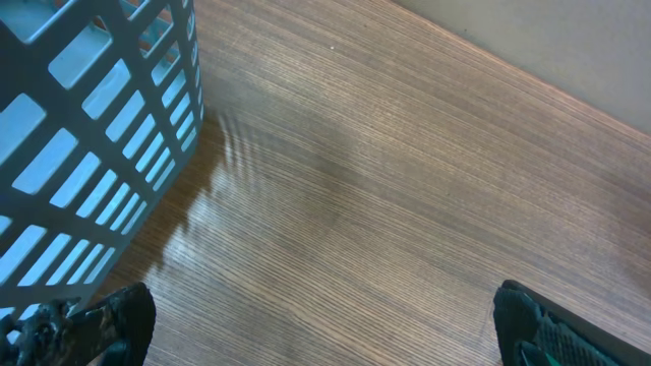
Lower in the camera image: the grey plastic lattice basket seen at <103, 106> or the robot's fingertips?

The robot's fingertips

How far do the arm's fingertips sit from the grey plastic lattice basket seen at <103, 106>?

About 5 in

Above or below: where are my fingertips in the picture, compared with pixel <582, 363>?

Above

